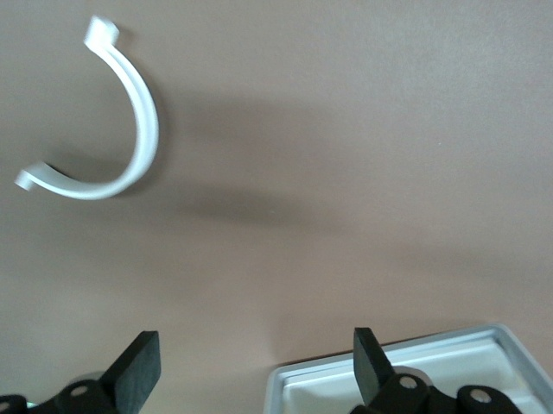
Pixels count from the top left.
Prompt: Is the strip @ (148,128) on the gripper's right or left side?
Response: Left.

Prompt: Along the line the hand is pointing, how far ahead of the fingertips does the strip @ (148,128) lie?
Response: Approximately 0.165 m.

Prompt: From the end effector's own viewpoint, up or down to point at the strip @ (148,128)?
Response: Up.

